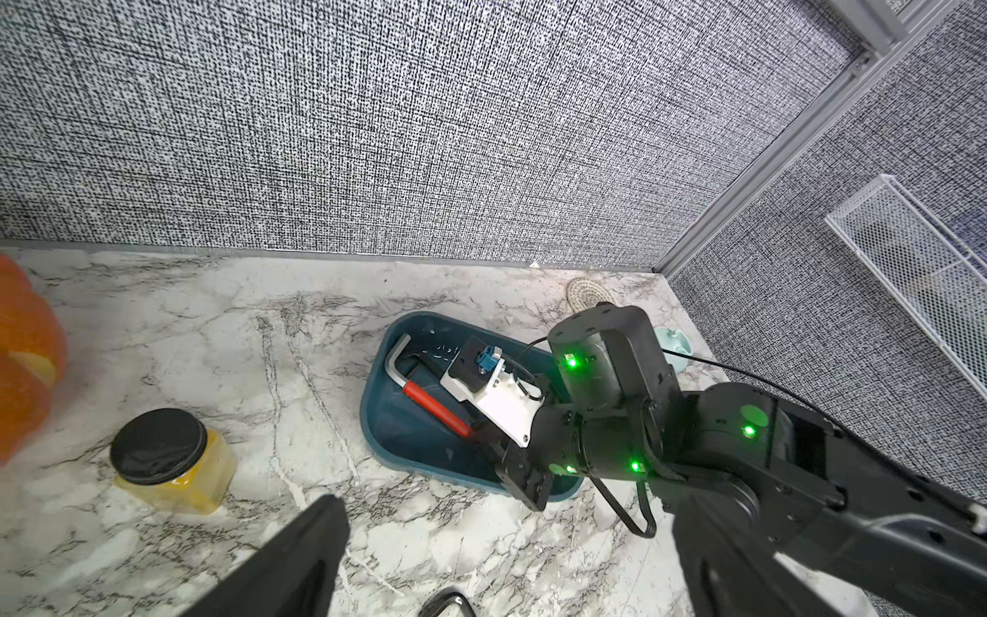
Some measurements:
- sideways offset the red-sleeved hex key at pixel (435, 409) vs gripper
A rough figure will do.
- Just about 0.08 m left.
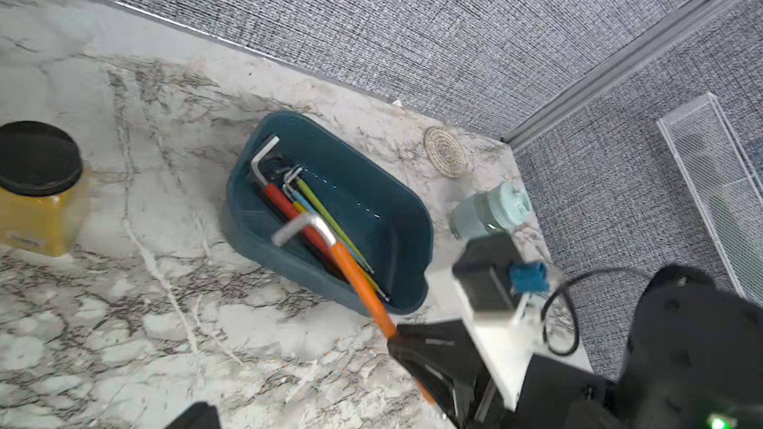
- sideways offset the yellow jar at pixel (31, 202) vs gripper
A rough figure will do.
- Just about 0.21 m left.
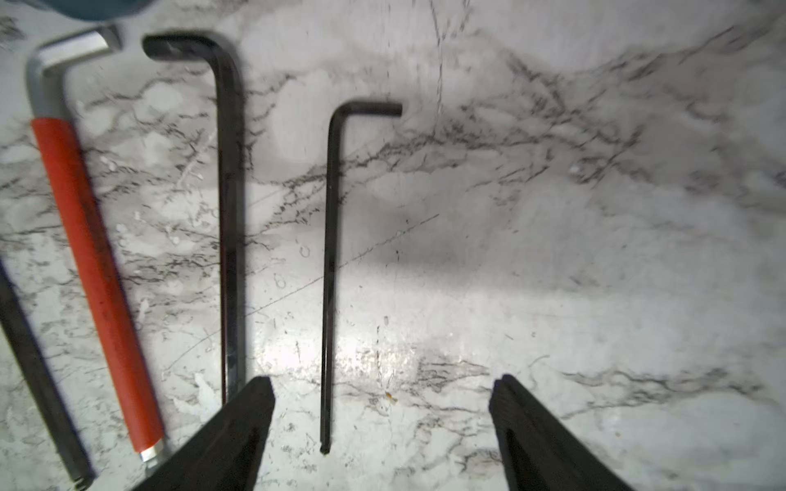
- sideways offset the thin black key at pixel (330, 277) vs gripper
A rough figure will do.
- Just about 0.03 m left.
